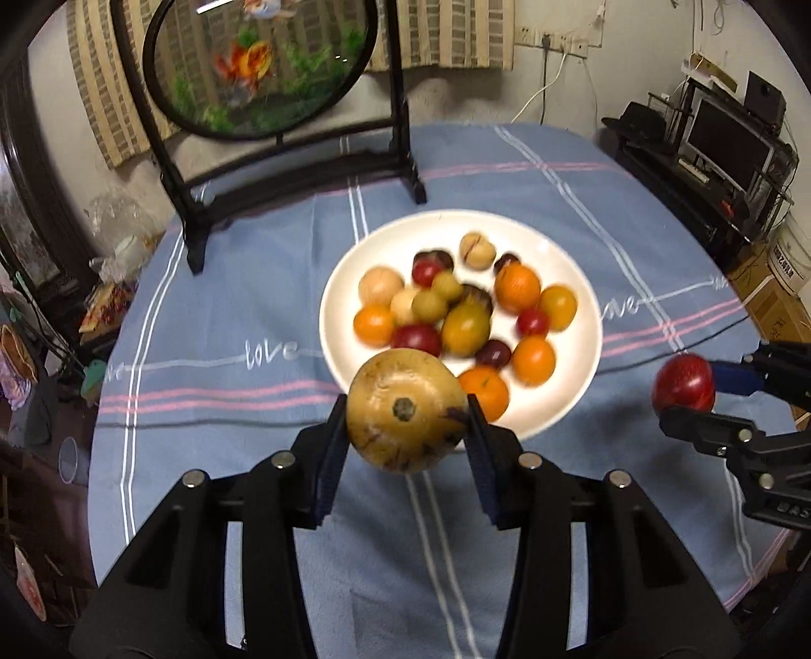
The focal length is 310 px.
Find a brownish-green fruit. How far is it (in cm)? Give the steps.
Position in the image: (406, 406)
Edge pixels: (346, 410), (467, 410)
Apparent size = 467 − 346 = 121 px
Physical size ≈ 4.2 cm
Depth = focal length × physical size / apparent size = 310 × 4.2 / 121 = 10.8 cm
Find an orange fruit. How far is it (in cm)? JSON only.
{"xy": [480, 380], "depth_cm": 21.3}
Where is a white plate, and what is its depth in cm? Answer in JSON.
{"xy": [393, 246], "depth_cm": 32.8}
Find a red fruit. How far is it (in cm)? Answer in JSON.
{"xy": [533, 321], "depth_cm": 25.0}
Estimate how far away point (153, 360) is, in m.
0.274
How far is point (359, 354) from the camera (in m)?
0.263
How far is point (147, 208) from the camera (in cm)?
88.3
